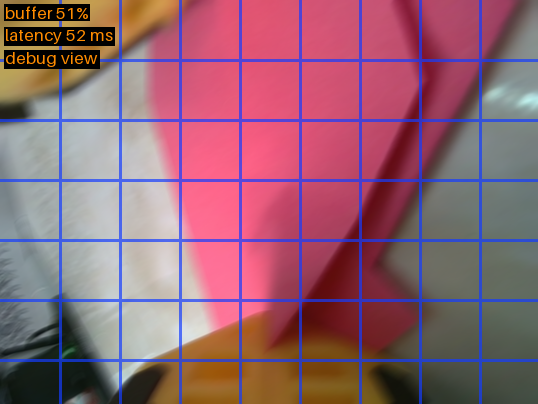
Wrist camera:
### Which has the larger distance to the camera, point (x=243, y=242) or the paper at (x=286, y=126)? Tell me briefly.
Farther: point (x=243, y=242)

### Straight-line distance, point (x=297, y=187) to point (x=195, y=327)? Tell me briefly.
Approximately 9.5 cm.

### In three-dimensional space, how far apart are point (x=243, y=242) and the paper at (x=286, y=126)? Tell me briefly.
Best guess: 3.7 cm.

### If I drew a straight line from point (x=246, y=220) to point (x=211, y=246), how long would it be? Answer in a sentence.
I'd say 2.5 cm.

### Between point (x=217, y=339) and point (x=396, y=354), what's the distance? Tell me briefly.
About 3.8 cm, straight-line.

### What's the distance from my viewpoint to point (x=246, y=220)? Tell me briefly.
Roughly 8.8 cm.

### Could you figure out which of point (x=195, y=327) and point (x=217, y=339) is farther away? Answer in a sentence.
Point (x=195, y=327) is the more distant one.

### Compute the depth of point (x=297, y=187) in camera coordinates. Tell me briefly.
Around 7.0 cm.

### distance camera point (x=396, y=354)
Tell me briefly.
Depth: 6.6 cm.

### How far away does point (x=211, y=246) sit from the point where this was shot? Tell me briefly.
Around 10.7 cm.

